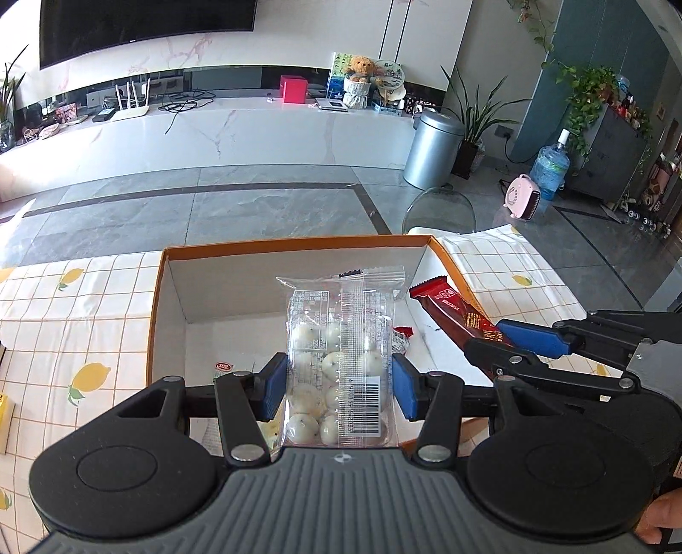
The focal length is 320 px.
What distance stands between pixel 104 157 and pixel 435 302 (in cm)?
168.8

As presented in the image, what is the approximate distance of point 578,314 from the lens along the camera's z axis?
0.491m

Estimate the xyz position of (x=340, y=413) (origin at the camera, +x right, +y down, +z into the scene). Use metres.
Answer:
(-0.001, 0.055, 0.128)

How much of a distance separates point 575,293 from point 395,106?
53.80 inches

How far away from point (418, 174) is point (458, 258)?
117.4 cm

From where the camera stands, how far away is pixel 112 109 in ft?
3.648

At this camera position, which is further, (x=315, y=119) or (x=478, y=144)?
(x=478, y=144)

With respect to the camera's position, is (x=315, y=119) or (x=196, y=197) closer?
(x=196, y=197)

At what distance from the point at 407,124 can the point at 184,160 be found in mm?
1165

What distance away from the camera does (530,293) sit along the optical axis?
50.1 cm

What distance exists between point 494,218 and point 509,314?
1.302m

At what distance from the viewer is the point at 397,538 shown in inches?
1.59

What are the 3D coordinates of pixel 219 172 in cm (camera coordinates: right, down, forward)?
(-59.5, -54.0, 139.1)

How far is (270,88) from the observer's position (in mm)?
1471

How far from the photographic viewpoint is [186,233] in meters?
1.067

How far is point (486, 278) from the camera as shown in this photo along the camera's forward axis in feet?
1.656

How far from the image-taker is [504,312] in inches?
17.89

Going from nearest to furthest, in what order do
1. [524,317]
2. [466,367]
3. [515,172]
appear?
[466,367]
[524,317]
[515,172]

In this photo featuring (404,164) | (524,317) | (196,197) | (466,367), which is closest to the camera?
(466,367)

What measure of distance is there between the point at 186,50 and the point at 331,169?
3.359ft

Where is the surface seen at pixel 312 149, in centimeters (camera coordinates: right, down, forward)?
(-15.1, -68.5, 151.4)

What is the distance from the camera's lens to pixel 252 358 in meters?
0.323

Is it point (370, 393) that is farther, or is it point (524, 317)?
point (524, 317)
